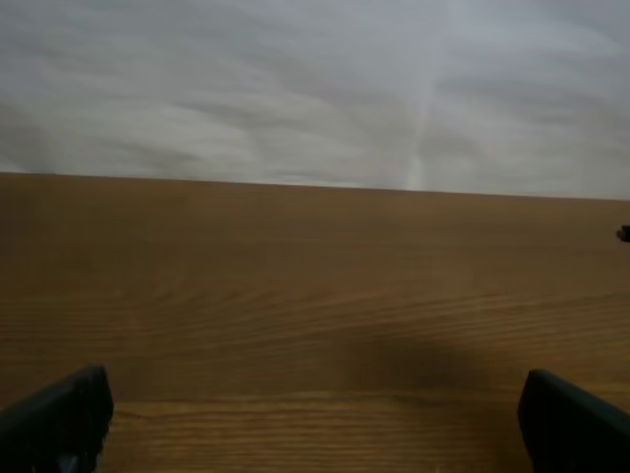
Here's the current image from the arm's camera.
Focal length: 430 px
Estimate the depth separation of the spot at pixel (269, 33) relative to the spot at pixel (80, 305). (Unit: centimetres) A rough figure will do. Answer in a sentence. With the spot at pixel (80, 305) set to zero depth, the spot at pixel (269, 33) sits at 17cm.
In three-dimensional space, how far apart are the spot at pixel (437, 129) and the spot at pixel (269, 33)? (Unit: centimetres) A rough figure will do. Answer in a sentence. The spot at pixel (437, 129) and the spot at pixel (269, 33) are 28cm apart.
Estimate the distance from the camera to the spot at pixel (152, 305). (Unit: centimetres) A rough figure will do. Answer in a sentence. The picture puts the spot at pixel (152, 305) at a depth of 38cm.
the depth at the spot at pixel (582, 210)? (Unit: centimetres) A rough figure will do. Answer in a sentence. The camera is separated from the spot at pixel (582, 210) by 69cm.
